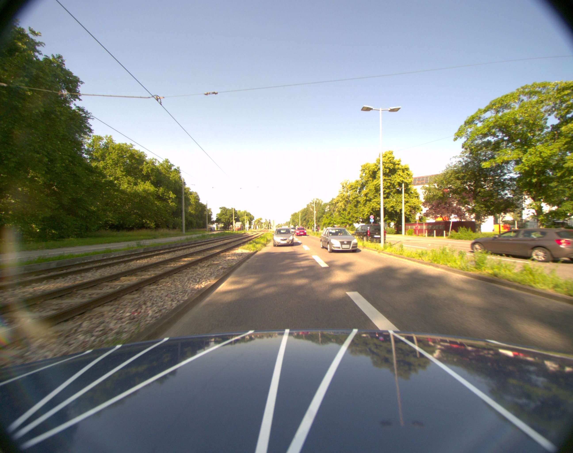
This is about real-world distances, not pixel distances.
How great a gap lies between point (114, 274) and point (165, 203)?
1979 inches

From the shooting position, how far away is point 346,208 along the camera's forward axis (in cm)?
6593

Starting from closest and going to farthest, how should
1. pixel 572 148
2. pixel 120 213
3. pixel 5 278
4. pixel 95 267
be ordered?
pixel 5 278 < pixel 95 267 < pixel 572 148 < pixel 120 213

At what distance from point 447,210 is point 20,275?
5461 cm

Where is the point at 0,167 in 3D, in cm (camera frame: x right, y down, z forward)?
(-2041, -434, 1433)

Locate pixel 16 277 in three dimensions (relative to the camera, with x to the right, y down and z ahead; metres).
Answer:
(-8.94, 1.59, 6.63)

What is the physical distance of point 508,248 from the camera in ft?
31.4

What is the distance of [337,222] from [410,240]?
124ft

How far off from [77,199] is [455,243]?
1629 inches

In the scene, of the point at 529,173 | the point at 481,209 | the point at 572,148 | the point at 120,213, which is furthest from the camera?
the point at 120,213

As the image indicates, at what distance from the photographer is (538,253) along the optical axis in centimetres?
843

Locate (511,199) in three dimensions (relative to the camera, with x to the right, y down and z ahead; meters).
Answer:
(22.47, -2.90, 20.20)

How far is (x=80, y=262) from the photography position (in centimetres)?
878

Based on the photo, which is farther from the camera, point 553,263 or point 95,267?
point 553,263

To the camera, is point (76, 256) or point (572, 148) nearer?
point (76, 256)

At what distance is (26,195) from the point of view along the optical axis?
15714 millimetres

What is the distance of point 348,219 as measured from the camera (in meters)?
65.5

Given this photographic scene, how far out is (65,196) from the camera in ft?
66.0

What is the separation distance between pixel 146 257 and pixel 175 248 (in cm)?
389

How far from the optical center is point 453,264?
6690 millimetres

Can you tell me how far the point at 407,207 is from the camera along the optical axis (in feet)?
124

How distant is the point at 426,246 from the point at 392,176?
25.8 meters
